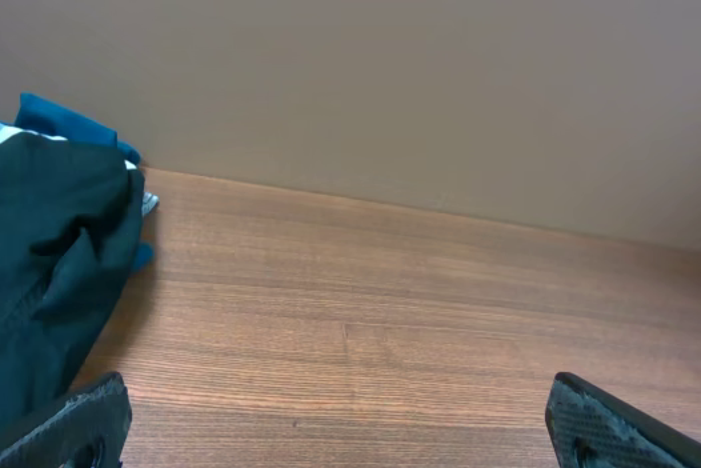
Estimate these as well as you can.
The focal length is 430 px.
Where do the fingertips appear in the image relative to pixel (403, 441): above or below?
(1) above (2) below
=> 1
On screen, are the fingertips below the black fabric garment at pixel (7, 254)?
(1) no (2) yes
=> 2
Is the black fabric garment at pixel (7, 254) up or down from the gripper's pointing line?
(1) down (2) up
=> 1
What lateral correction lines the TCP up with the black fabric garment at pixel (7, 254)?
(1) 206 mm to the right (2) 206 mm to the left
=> 2
